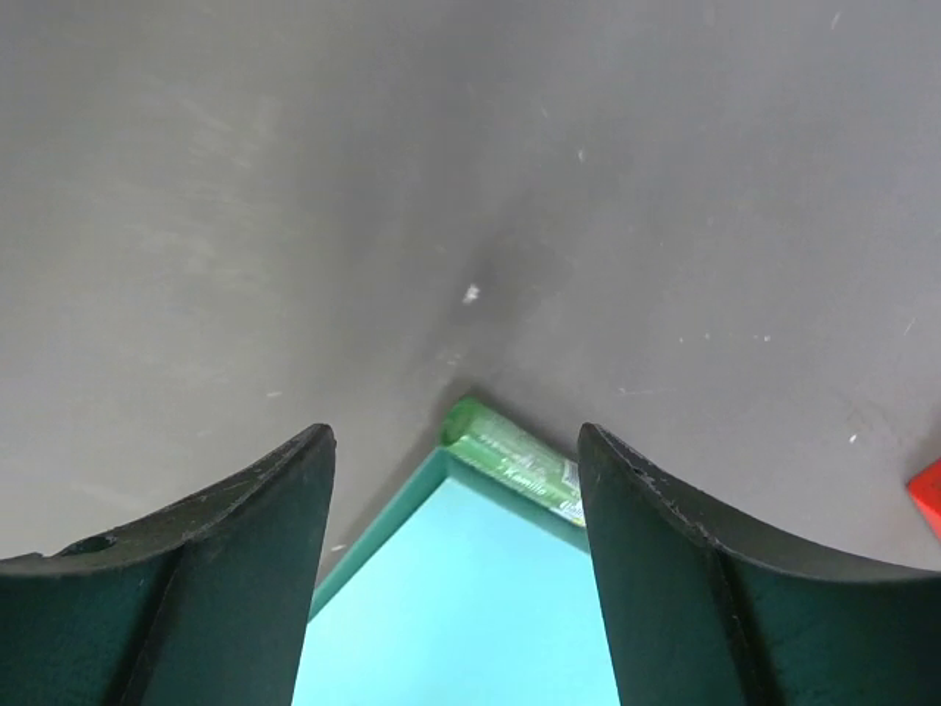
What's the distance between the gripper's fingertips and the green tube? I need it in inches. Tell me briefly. 1.3 inches, roughly.
